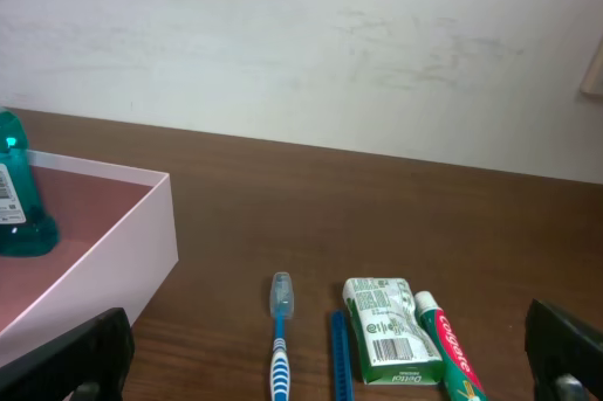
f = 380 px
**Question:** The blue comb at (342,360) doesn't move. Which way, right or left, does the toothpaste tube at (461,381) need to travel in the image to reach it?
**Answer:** left

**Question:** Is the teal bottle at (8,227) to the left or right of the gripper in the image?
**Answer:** left

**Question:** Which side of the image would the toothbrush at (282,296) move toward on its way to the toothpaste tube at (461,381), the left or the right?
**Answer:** right

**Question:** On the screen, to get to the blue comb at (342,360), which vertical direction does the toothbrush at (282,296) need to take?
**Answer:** down

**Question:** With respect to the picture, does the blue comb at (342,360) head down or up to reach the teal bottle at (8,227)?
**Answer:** up

